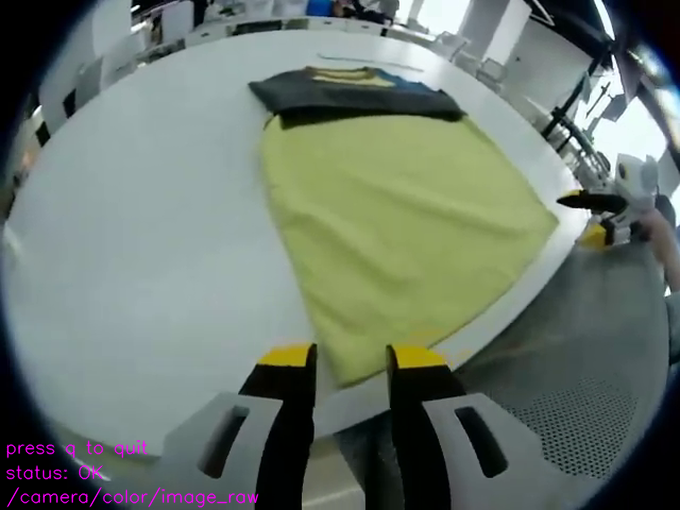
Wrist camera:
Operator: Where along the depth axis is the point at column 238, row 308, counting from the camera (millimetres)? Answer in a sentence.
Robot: The estimated depth of the point at column 238, row 308 from the camera is 123mm.
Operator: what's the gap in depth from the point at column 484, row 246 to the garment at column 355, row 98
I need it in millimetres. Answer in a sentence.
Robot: Relative to the point at column 484, row 246, the garment at column 355, row 98 is further back by 62mm.
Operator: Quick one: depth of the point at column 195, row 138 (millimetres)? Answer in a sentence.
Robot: From the viewpoint of this photo, the point at column 195, row 138 is 185mm away.
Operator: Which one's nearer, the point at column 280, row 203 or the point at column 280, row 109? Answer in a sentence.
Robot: In the comparison between the point at column 280, row 203 and the point at column 280, row 109, the closer to the camera is the point at column 280, row 203.
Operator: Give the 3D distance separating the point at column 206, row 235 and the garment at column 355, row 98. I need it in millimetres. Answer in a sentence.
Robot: Measured in 3D, the distance from the point at column 206, row 235 to the garment at column 355, row 98 is 240mm.
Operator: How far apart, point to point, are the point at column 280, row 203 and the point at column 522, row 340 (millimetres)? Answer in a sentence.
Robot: The actual distance between the point at column 280, row 203 and the point at column 522, row 340 is close to 247mm.
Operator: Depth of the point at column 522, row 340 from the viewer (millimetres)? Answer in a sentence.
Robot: The point at column 522, row 340 lies at roughly 153mm from the camera.
